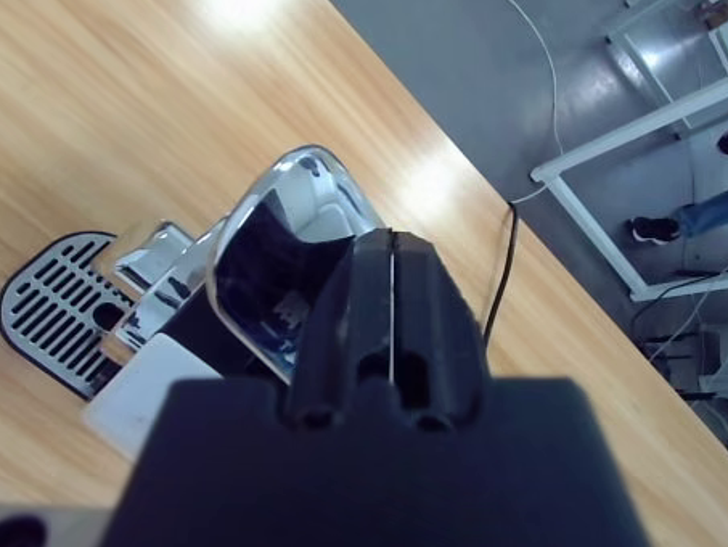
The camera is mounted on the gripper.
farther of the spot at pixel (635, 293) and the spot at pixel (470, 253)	spot at pixel (635, 293)
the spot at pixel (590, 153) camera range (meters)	1.67
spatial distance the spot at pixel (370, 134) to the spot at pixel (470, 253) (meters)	0.16
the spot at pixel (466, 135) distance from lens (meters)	1.71
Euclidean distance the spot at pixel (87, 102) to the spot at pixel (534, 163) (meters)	1.81
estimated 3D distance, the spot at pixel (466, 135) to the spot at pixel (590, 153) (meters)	0.44
